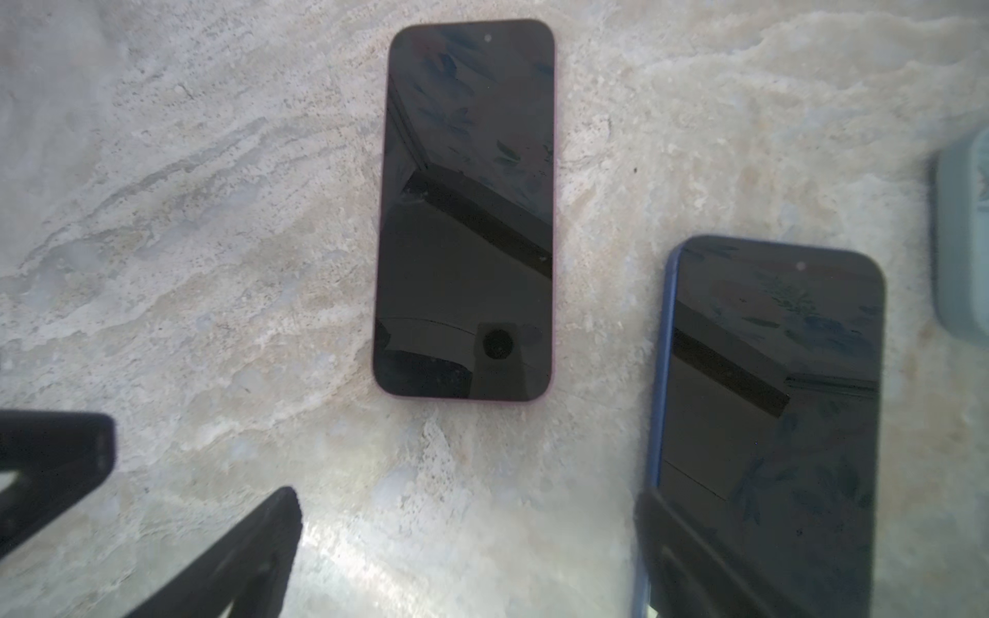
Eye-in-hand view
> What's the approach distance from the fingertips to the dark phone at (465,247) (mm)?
About 72 mm.
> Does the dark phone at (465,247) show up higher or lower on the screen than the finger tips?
Higher.
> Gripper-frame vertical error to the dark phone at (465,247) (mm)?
Up 46 mm.
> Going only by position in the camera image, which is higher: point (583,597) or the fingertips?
The fingertips.
